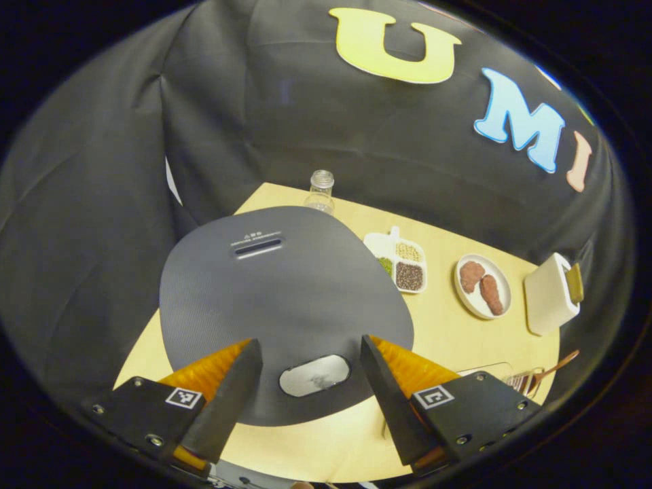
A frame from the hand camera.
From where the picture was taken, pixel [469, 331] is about 37.5 centimeters away.
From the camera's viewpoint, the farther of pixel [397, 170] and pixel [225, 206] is pixel [225, 206].
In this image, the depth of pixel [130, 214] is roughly 47.0 centimeters.
